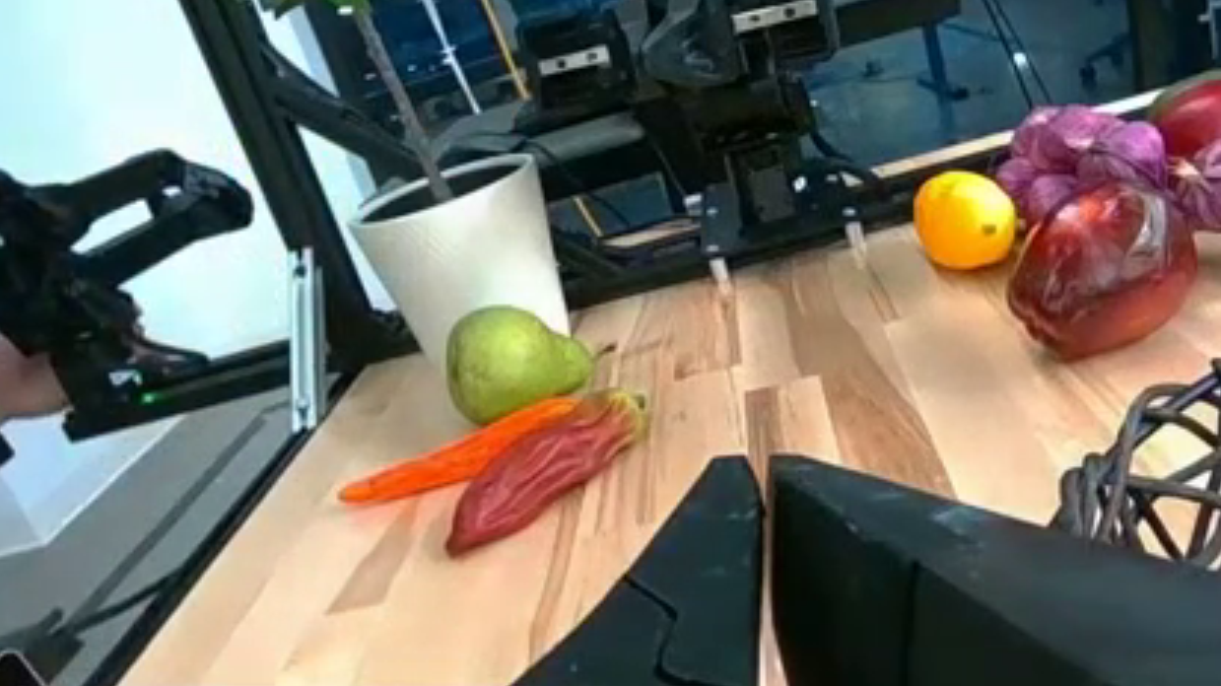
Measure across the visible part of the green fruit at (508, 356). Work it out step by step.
Physical size: about 7.5 cm
Edges: (446, 380), (563, 337)
Size in pixels = sqrt((563 - 446)^2 + (380 - 337)^2) = 125 px
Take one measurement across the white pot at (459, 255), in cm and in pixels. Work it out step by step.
Physical size: about 11.0 cm
Edges: (387, 285), (549, 239)
Size in pixels = sqrt((549 - 387)^2 + (285 - 239)^2) = 168 px
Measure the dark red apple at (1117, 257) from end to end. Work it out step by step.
Physical size: about 8.9 cm
Edges: (1036, 339), (1170, 205)
Size in pixels = sqrt((1170 - 1036)^2 + (339 - 205)^2) = 190 px
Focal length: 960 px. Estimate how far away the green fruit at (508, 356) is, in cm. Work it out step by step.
Depth = focal length * physical size / size in pixels = 960 * 7.5 / 125 = 57.6 cm
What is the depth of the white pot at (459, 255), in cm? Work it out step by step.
Depth = focal length * physical size / size in pixels = 960 * 11.0 / 168 = 62.9 cm
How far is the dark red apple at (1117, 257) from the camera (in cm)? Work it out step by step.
Depth = focal length * physical size / size in pixels = 960 * 8.9 / 190 = 45.0 cm
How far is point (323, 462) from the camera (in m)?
0.634
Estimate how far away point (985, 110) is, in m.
3.682
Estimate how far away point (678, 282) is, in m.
0.758
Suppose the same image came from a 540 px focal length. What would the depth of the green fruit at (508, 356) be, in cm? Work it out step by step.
Depth = focal length * physical size / size in pixels = 540 * 7.5 / 125 = 32.4 cm
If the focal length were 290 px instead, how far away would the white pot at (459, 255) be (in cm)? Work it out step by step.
Depth = focal length * physical size / size in pixels = 290 * 11.0 / 168 = 19.0 cm
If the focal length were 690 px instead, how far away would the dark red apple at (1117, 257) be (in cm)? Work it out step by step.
Depth = focal length * physical size / size in pixels = 690 * 8.9 / 190 = 32.3 cm
